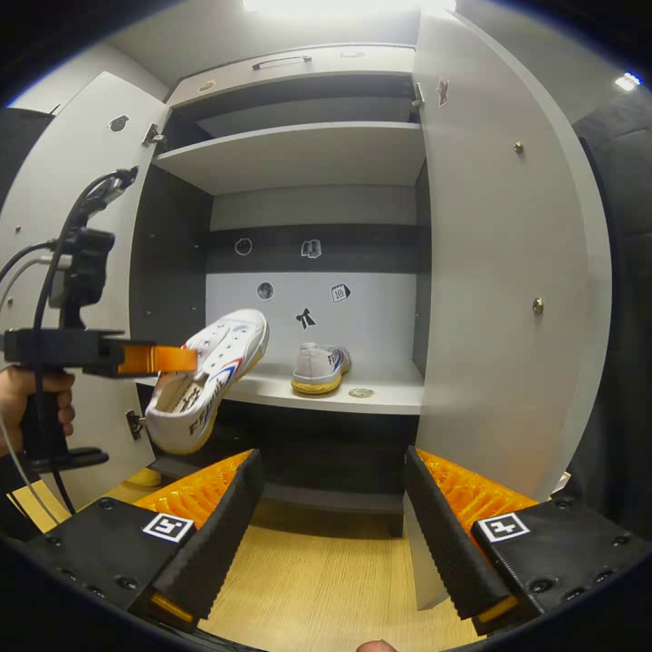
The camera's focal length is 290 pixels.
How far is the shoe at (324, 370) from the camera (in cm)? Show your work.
Physical size ≈ 7.3 cm
Edges: (295, 366), (344, 373)
Apparent size = √((344 - 295)² + (373 - 366)²) = 49 px
Depth = focal length · physical size / apparent size = 290 · 7.3 / 49 = 43.2 cm
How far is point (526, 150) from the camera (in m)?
0.092
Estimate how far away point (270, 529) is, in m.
0.390
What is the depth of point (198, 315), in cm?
61.7
